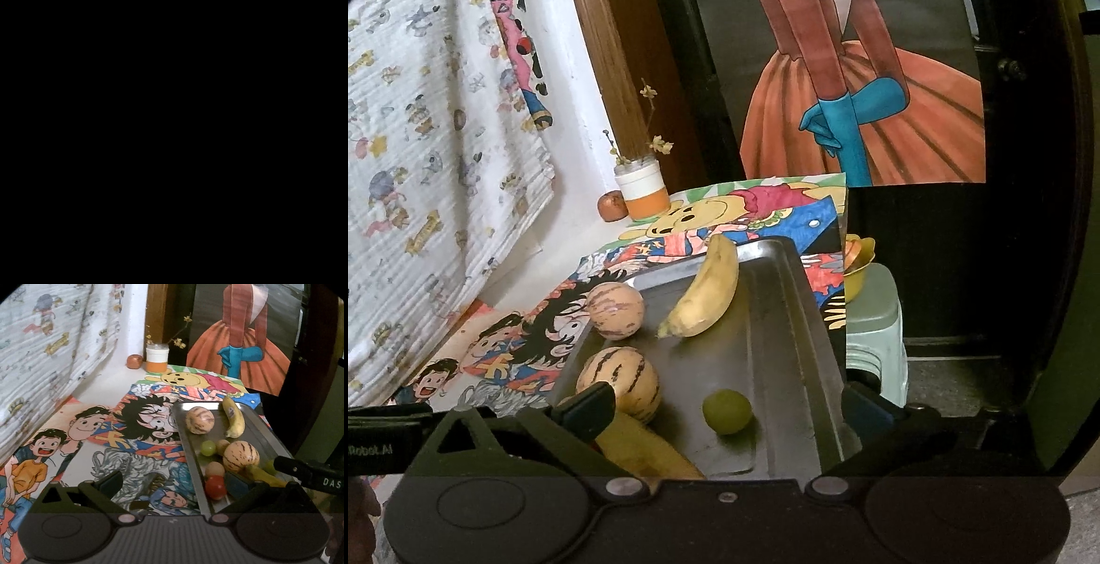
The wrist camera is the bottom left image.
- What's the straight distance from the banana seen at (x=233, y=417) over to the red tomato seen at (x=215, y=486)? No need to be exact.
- ~0.17m
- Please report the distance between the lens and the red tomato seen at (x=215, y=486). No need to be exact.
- ~0.18m
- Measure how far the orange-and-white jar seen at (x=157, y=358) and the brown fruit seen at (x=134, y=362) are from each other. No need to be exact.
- ~0.10m
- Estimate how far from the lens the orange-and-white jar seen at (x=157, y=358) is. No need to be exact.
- ~0.53m
